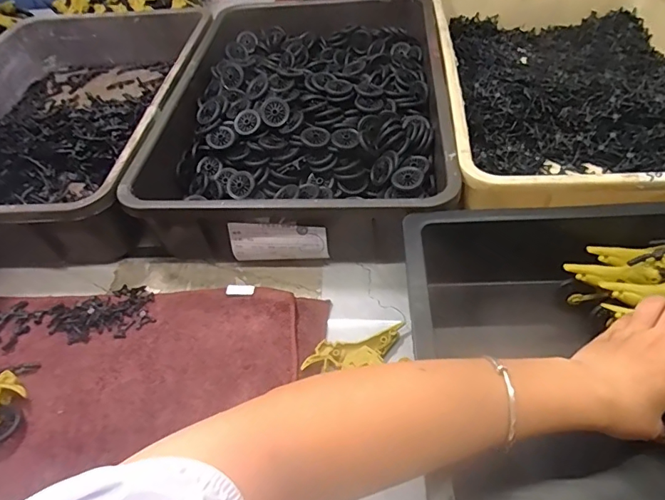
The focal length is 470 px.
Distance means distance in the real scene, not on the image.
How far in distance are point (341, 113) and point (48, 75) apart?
1.970 ft

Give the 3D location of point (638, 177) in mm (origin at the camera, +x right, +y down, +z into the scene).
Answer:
(290, -68, 436)

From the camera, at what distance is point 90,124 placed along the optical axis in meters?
0.67

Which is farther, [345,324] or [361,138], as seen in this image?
[361,138]

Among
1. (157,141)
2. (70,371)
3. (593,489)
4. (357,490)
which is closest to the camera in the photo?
(357,490)

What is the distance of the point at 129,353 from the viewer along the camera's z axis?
47.0 cm

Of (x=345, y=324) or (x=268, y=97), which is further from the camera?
(x=268, y=97)

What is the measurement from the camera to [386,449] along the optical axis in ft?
0.77

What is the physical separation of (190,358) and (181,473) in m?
0.29

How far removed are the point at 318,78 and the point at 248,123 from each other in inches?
4.80

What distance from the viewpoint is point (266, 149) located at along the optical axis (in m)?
0.60

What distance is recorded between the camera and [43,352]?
47.5 centimetres

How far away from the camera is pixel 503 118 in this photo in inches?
24.23

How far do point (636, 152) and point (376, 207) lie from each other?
13.87 inches

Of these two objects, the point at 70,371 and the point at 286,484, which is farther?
the point at 70,371

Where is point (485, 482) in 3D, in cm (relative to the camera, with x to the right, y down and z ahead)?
(12.1, 18.3, 36.8)

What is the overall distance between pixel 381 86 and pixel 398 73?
6.1 centimetres

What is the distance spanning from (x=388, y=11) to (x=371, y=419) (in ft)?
2.34

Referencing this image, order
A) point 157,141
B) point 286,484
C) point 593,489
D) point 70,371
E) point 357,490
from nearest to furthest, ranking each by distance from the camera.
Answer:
point 286,484 → point 357,490 → point 593,489 → point 70,371 → point 157,141

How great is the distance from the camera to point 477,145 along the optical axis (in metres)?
0.62

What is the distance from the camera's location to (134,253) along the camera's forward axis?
57.3cm

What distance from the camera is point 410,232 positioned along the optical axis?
1.407 ft

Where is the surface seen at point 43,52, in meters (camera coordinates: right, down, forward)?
(-0.514, -0.352, 0.837)
